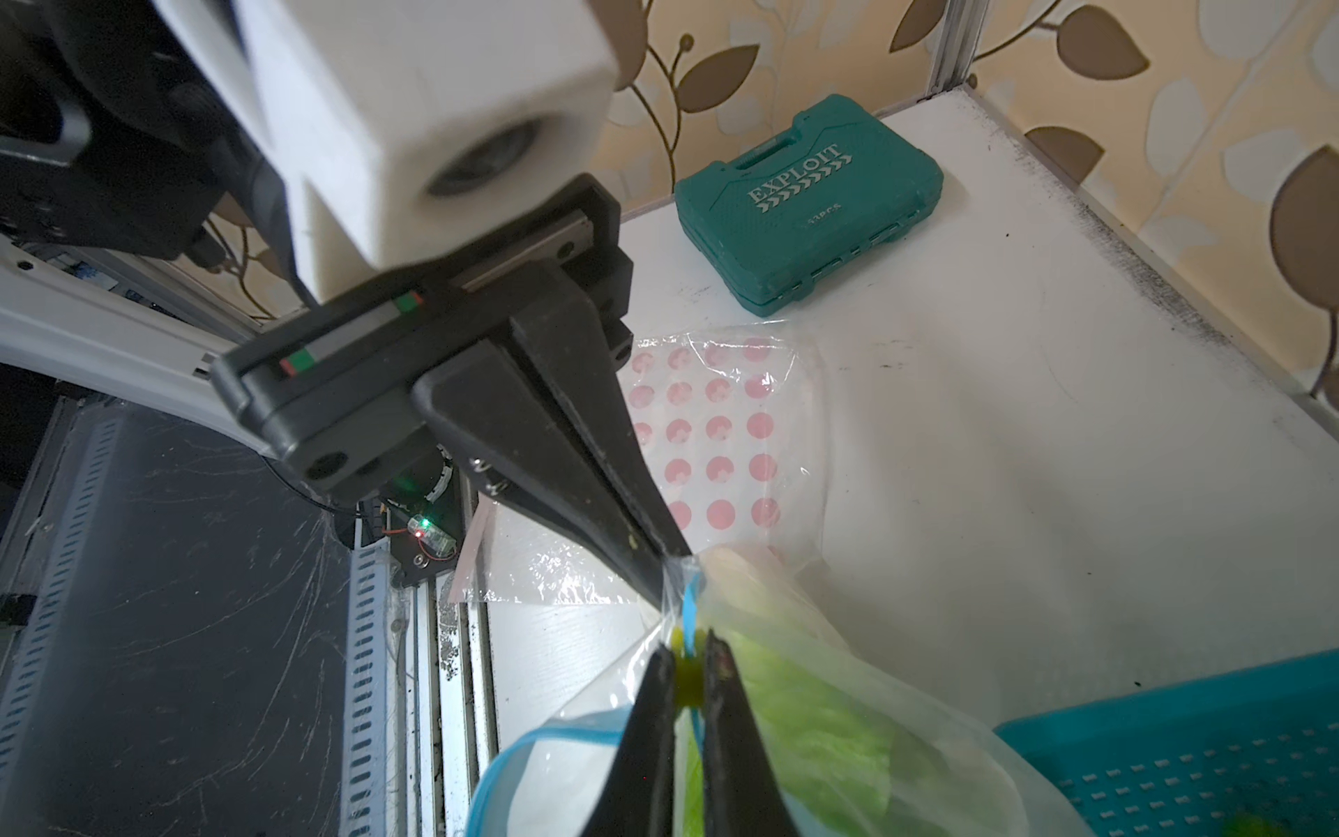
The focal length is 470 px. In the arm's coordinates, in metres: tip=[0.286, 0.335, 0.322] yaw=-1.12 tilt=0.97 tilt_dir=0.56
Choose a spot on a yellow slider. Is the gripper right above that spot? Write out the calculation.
Yellow slider: pixel (685, 676)
Spot straight below the gripper: (747, 683)
Offset right in the image ≈ 0.002 m
Offset up in the image ≈ 0.000 m
Image right, in the arm's axes = (cos(yaw), sin(yaw)) = (cos(-1.12), sin(-1.12)) = (0.436, -0.900)
Image up, in the arm's axes = (-sin(yaw), cos(yaw)) = (0.900, 0.436)
Move = offset right × image right + offset up × image up = 0.002 × (0.436, -0.900) + 0.000 × (0.900, 0.436) = (0.001, -0.002) m
Target = tip + move = (0.286, 0.335) + (0.001, -0.002) = (0.287, 0.333) m
Distance to move = √(0.001² + (-0.002)²) = 0.002 m
Lined up (within 0.02 m)? 0.002 < 0.02, so yes
